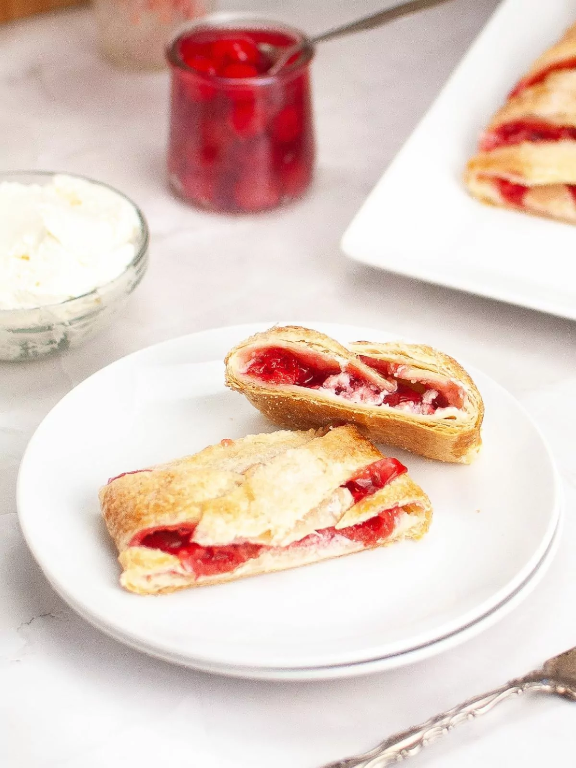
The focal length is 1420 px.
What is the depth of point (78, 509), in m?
0.50
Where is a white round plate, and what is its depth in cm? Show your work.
Location: (298, 600)
Edges: (18, 485), (540, 558)
Size in pixels = √((540 − 18)² + (558 − 485)²) = 527 px
Physical size ≈ 18.2 cm
Depth = focal length × physical size ÷ size in pixels = 1420 × 18.2 ÷ 527 = 49.0 cm
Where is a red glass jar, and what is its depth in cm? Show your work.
Location: (240, 117)
Edges: (232, 17), (246, 212)
Size in pixels = √((246 − 232)² + (212 − 17)²) = 196 px
Physical size ≈ 9.6 cm
Depth = focal length × physical size ÷ size in pixels = 1420 × 9.6 ÷ 196 = 69.6 cm
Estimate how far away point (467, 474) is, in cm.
52.6
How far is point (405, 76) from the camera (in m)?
0.90
